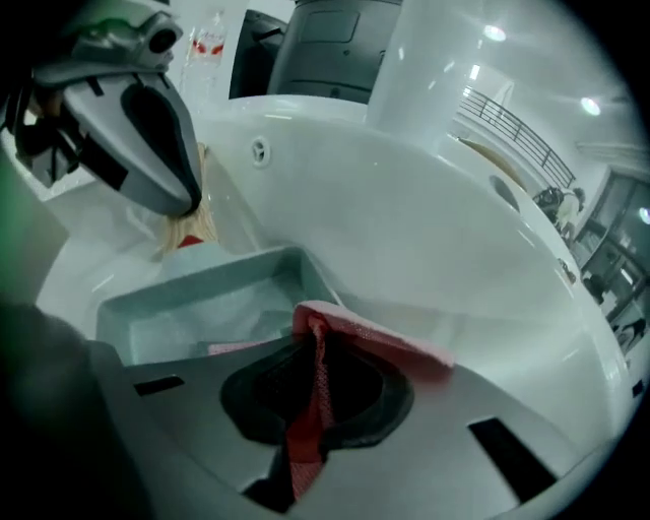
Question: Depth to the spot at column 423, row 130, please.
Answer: Roughly 0.06 meters.

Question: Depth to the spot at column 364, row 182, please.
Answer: Roughly 0.08 meters.

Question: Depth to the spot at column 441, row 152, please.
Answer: Roughly 0.07 meters.

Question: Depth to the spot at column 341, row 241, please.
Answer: Roughly 0.10 meters.

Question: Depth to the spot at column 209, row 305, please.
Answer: Roughly 0.10 meters.

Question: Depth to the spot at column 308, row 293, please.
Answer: Roughly 0.12 meters.

